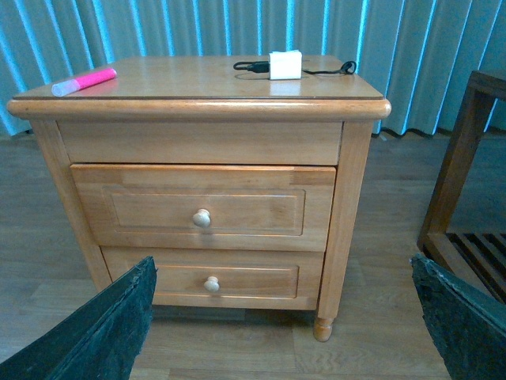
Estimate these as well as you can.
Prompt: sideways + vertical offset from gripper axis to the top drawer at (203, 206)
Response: left: 3.2 inches, down: 6.9 inches

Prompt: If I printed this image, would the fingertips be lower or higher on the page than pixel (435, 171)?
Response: lower

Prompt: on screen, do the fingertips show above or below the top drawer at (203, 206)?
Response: below

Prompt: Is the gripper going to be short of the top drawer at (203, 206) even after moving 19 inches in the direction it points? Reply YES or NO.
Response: NO

